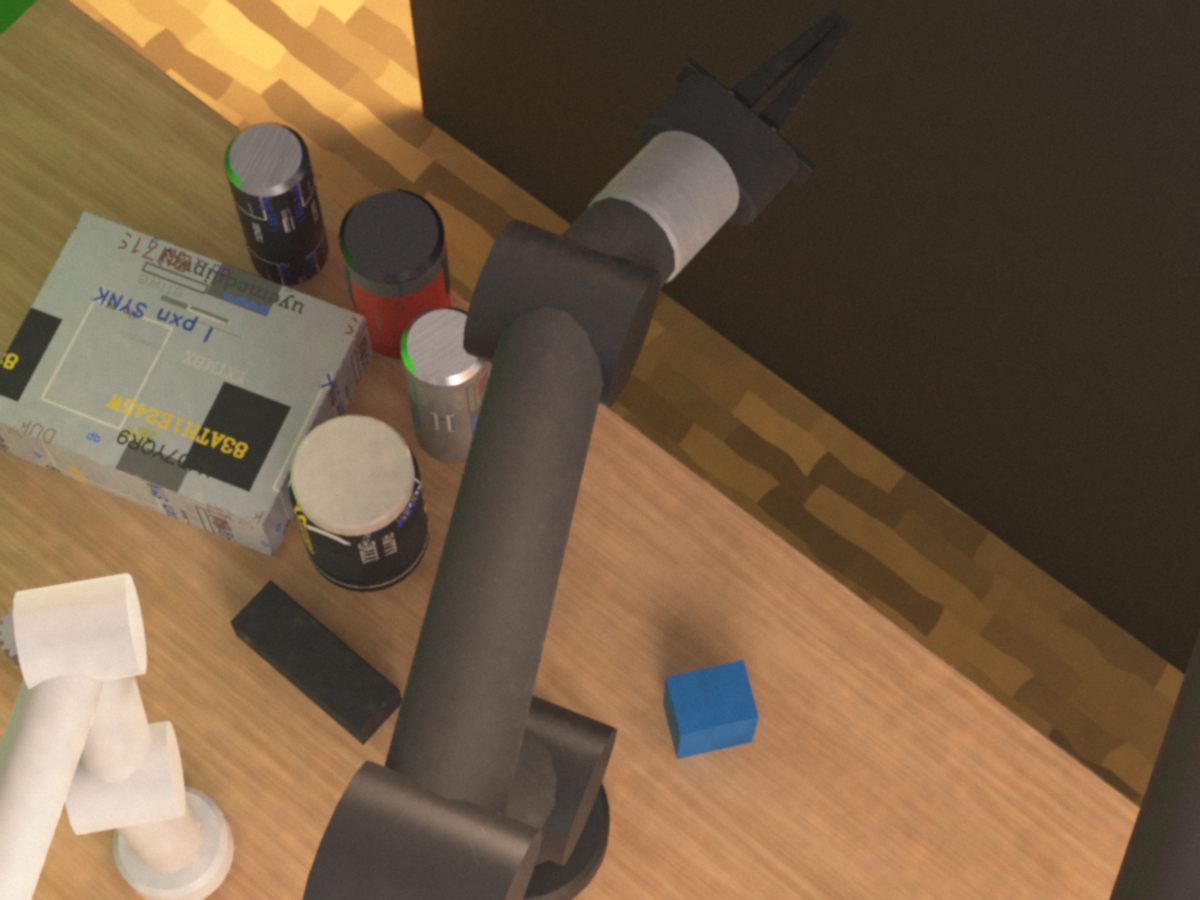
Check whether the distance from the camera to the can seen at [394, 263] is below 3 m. Yes.
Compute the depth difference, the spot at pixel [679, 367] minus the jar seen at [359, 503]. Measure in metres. 0.89
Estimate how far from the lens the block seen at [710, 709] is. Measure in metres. 1.40
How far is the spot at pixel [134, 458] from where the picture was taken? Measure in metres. 1.46
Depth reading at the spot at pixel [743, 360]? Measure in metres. 2.28
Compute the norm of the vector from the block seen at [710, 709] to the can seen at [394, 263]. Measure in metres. 0.34
